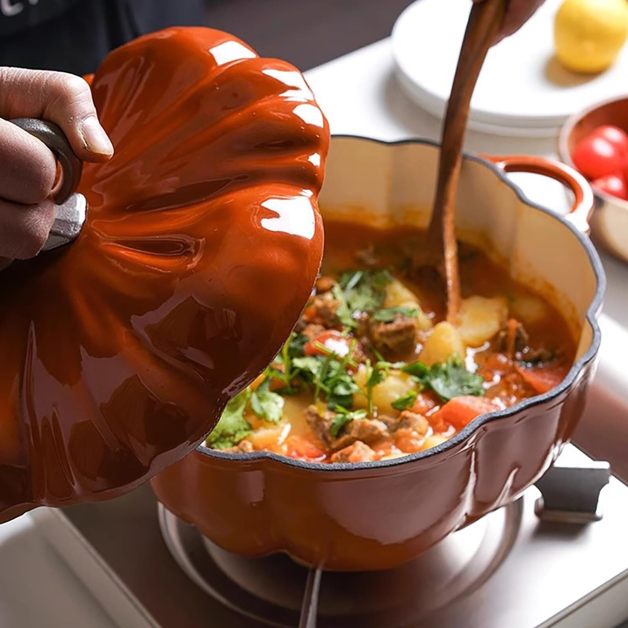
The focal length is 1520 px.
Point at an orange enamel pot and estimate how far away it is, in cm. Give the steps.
Position in the image: (453, 466)
Edges: (296, 557), (563, 165)
Size in the image = sqrt((563 - 296)^2 + (557 - 165)^2) = 474 px
Physical size: about 23.2 cm
Distance from the camera = focal length * physical size / size in the image = 1520 * 23.2 / 474 = 74.4 cm
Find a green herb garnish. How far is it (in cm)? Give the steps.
Position in the image: (453, 380)
Edges: (423, 375), (483, 386)
Size in the image = sqrt((483 - 423)^2 + (386 - 375)^2) = 61 px
Physical size: about 3.4 cm
Distance from the camera = focal length * physical size / size in the image = 1520 * 3.4 / 61 = 84.7 cm
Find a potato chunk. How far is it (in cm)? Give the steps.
Position in the image: (383, 390)
Edges: (353, 395), (414, 387)
Size in the image = sqrt((414 - 353)^2 + (395 - 387)^2) = 62 px
Physical size: about 3.4 cm
Distance from the camera = focal length * physical size / size in the image = 1520 * 3.4 / 62 = 83.4 cm
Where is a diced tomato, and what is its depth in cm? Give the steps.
Position in the image: (463, 411)
Edges: (429, 419), (493, 403)
Size in the image = sqrt((493 - 429)^2 + (419 - 403)^2) = 66 px
Physical size: about 3.6 cm
Distance from the camera = focal length * physical size / size in the image = 1520 * 3.6 / 66 = 82.9 cm
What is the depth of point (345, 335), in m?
0.89
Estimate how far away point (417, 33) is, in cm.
115.8
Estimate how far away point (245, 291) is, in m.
0.61
